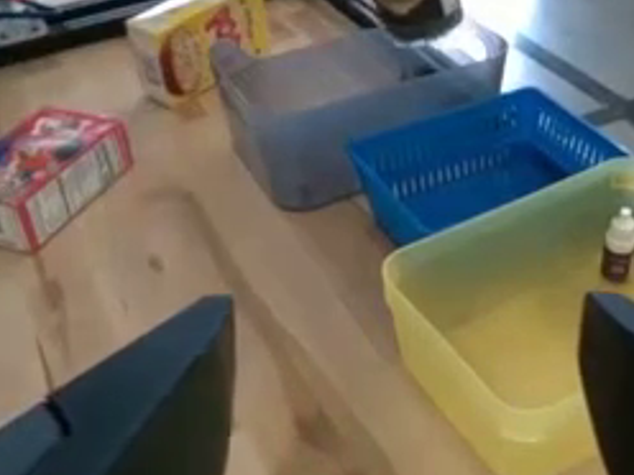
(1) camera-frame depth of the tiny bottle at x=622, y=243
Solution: The camera is 0.480 m from the tiny bottle at x=622, y=243.
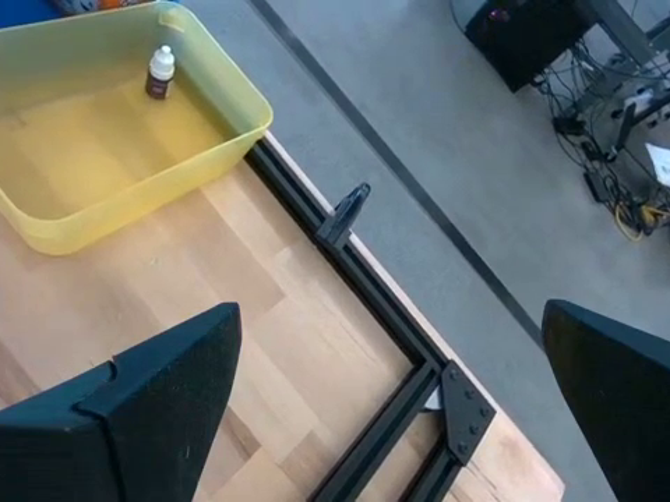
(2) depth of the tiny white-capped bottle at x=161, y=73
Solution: The camera is 0.357 m from the tiny white-capped bottle at x=161, y=73.
